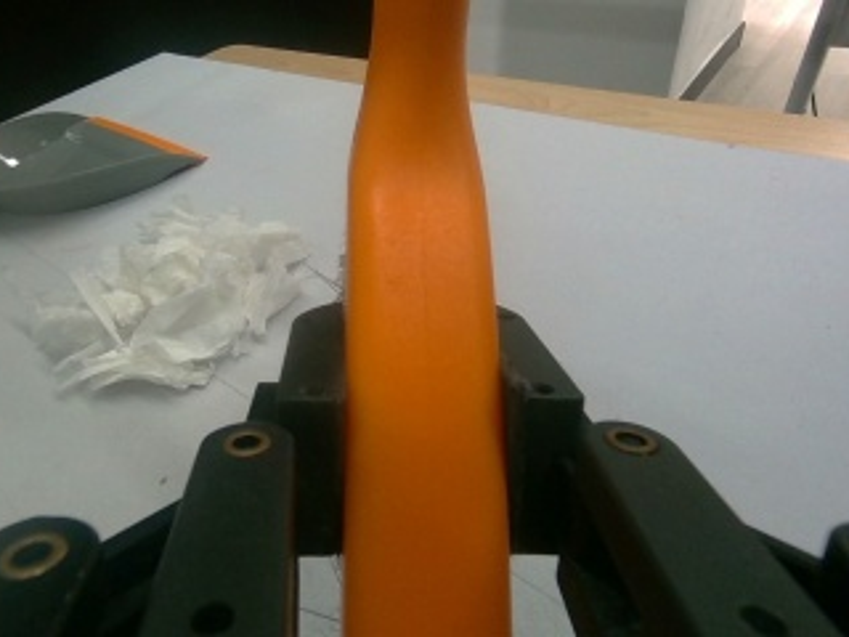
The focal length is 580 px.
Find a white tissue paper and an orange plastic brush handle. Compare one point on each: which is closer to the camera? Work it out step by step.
White tissue paper: pixel (181, 290), depth ~ 27.3 cm
Orange plastic brush handle: pixel (425, 452), depth ~ 7.6 cm
Depths: 7.6 < 27.3
Answer: orange plastic brush handle
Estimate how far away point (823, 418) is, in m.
0.20
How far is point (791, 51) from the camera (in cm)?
189.5
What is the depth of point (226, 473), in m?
0.07
